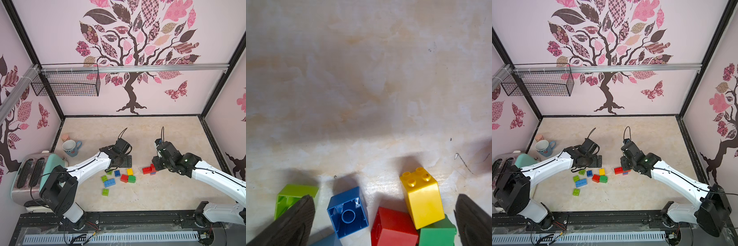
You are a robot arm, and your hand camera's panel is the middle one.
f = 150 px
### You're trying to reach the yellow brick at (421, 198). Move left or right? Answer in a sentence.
In this image, the yellow brick at (421, 198) sits on the gripper's right.

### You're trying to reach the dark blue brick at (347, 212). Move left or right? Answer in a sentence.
In this image, the dark blue brick at (347, 212) sits on the gripper's left.

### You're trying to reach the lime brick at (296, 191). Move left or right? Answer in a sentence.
In this image, the lime brick at (296, 191) sits on the gripper's left.

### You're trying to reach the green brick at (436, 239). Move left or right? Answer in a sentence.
In this image, the green brick at (436, 239) sits on the gripper's right.

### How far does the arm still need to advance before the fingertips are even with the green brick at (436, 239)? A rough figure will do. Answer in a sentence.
The approach-axis offset between the TCP and the green brick at (436, 239) is 2 cm.

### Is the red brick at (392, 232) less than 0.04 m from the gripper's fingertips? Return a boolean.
False

